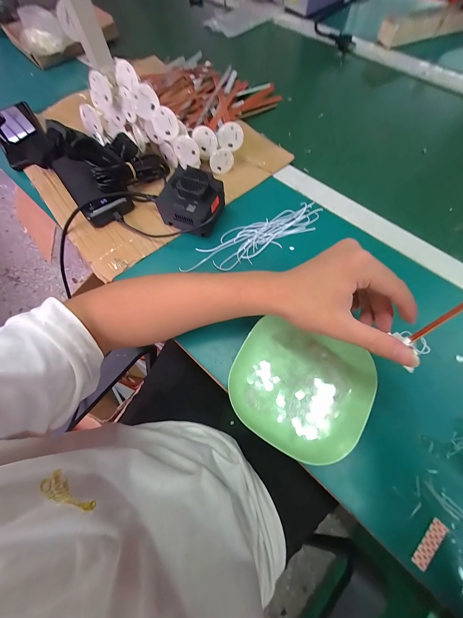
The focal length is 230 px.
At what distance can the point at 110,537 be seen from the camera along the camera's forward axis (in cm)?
19.7

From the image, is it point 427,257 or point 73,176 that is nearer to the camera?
point 427,257

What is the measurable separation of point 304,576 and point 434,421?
3.121ft

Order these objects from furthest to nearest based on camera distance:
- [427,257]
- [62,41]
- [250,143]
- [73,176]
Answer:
1. [62,41]
2. [250,143]
3. [73,176]
4. [427,257]

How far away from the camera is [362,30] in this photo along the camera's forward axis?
729 millimetres

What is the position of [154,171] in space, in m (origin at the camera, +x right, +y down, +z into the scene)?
(-0.125, -0.222, 0.375)

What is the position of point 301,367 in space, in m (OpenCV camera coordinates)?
(0.084, 0.070, 0.276)

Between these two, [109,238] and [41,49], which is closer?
[109,238]

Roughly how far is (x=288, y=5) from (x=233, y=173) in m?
0.631

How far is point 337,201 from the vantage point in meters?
0.385

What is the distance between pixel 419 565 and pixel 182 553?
22.8cm

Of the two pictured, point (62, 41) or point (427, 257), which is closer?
point (427, 257)

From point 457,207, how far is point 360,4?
0.783 meters

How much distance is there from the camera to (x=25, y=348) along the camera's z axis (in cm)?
20.2

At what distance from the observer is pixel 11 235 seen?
1357 millimetres

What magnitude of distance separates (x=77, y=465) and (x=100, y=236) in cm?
30.5

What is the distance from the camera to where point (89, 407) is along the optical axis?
0.430 m

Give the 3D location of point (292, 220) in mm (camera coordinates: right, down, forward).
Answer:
(93, -135, 352)

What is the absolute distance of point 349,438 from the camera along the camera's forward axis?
0.227 m

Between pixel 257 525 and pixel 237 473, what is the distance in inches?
2.95

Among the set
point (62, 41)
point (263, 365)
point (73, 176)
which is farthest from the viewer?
point (62, 41)

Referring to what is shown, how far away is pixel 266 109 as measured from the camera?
474mm

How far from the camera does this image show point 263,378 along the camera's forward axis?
0.274m
